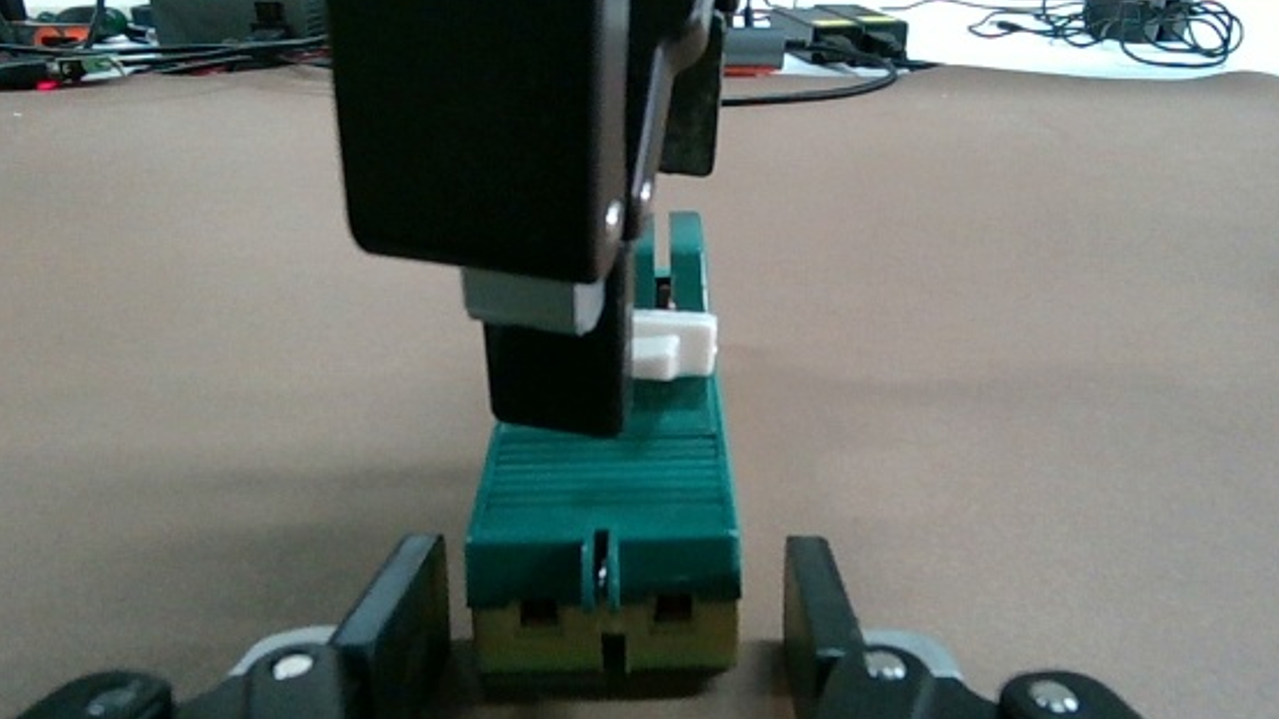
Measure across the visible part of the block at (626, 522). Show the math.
Physical span ≈ 4.2 cm
Opposite edges: (471, 525), (735, 521)
Apparent span = √((735 - 471)² + (525 - 521)²) = 264 px
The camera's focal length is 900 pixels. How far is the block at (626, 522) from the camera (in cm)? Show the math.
Depth = focal length · physical span / apparent span = 900 · 4.2 / 264 = 14.3 cm
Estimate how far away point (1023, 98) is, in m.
0.589
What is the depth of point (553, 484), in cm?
15.2
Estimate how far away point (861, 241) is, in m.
0.342
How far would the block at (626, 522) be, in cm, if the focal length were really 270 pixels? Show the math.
Depth = focal length · physical span / apparent span = 270 · 4.2 / 264 = 4.3 cm
